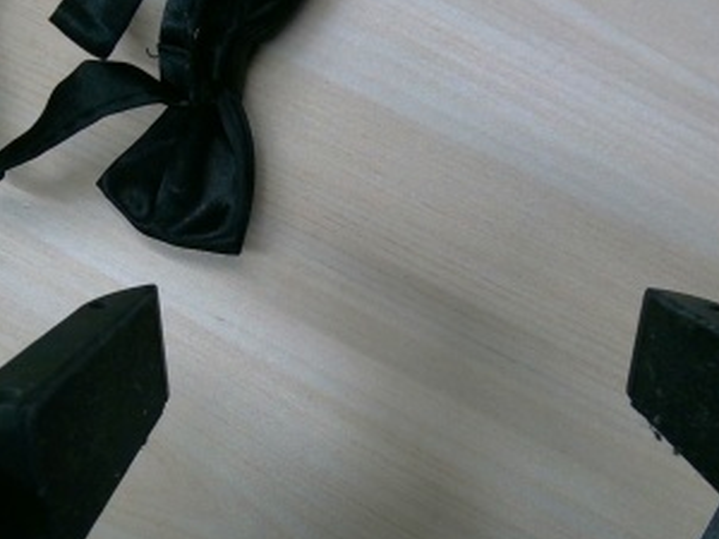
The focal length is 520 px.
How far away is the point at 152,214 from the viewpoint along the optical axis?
0.141 m

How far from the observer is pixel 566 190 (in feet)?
0.472

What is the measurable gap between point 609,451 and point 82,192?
0.560 ft

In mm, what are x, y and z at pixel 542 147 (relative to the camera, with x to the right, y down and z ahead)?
(51, -34, 145)

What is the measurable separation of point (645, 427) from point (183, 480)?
5.21 inches

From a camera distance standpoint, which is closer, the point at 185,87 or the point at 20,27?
the point at 185,87

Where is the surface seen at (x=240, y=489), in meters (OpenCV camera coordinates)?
(-0.035, 0.065, 0.152)

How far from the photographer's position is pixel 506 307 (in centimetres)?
14.5

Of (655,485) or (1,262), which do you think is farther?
(1,262)

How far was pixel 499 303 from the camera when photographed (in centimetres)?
14.5

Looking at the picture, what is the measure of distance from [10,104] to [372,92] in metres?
0.113

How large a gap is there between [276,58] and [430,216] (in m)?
0.065

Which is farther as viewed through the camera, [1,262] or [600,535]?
[1,262]

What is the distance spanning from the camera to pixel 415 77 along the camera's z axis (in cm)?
14.9

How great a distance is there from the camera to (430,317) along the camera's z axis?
0.147 meters

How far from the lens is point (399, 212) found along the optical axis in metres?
0.149

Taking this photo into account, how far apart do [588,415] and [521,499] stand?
3.0cm

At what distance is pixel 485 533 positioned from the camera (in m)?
0.144

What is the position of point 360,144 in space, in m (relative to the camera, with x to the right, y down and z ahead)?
(0.000, -0.036, 0.150)

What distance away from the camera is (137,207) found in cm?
14.2

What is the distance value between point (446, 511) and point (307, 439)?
4.4cm
